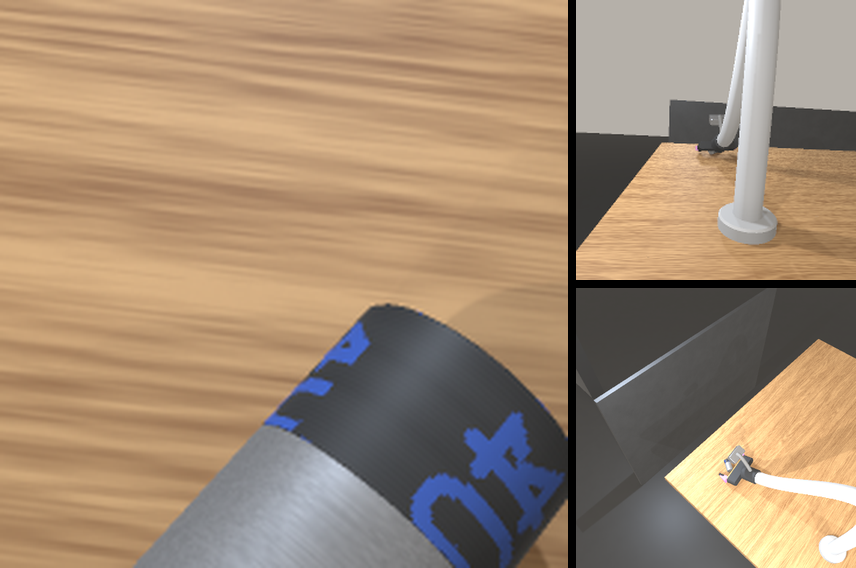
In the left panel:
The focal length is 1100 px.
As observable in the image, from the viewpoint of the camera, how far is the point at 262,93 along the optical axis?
0.448ft

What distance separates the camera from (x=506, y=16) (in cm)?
14.0

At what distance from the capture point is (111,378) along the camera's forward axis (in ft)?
0.398

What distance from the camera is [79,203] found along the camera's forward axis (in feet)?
0.431

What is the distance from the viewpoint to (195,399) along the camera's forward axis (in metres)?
0.120

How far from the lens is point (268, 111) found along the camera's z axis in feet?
0.445

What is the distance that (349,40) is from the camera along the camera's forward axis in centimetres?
14.0

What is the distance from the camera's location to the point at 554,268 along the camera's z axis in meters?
0.124
